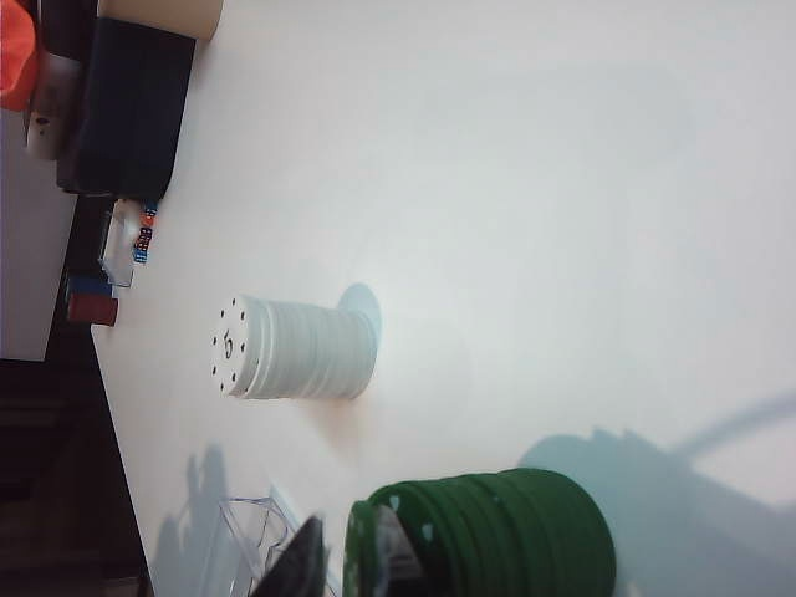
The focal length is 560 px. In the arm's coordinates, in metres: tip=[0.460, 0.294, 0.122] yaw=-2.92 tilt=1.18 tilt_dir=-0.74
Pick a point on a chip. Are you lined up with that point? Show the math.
Chip: pixel (362, 547)
Going straight down, the gripper lands at: (505, 513)
Gap right in the image: about -0.027 m
Gap up in the image: about -0.008 m
Image right, in the arm's axes = (cos(yaw), sin(yaw)) = (cos(-2.92), sin(-2.92)) = (-0.976, -0.220)
Image up, in the arm's axes = (-sin(yaw), cos(yaw)) = (0.220, -0.976)
Move = gap right * image right + gap up * image up = -0.027 * (-0.976, -0.220) + (-0.008) * (0.220, -0.976) = (0.025, 0.014) m
New position = tip + move = (0.460, 0.294) + (0.025, 0.014) = (0.485, 0.308) m
Distance to move = sqrt(0.025^2 + 0.014^2) = 0.029 m
Lined up (within 0.02 m)? 0.029 >= 0.02, so no
